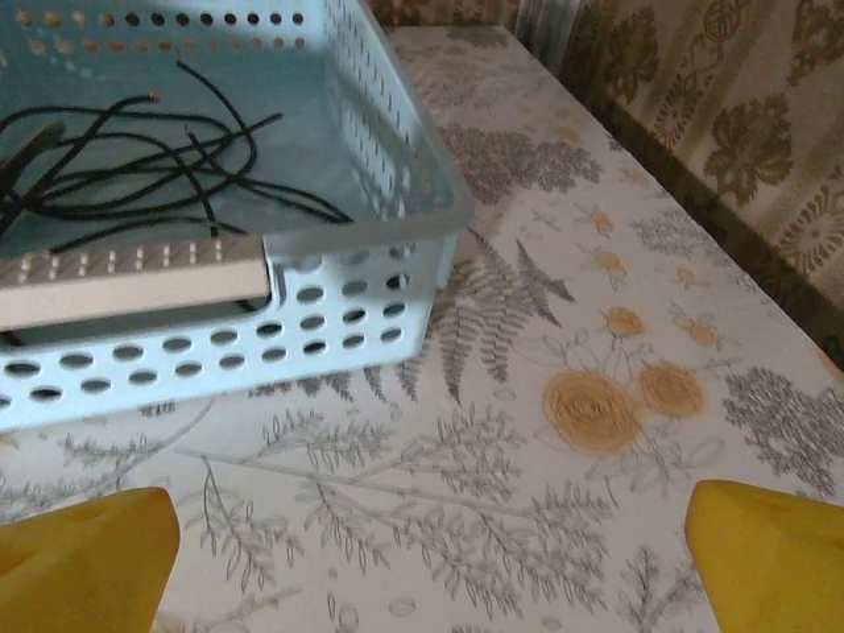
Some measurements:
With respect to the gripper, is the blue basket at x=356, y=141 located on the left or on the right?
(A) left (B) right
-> (A)
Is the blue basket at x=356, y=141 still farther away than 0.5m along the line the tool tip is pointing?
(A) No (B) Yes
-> (A)
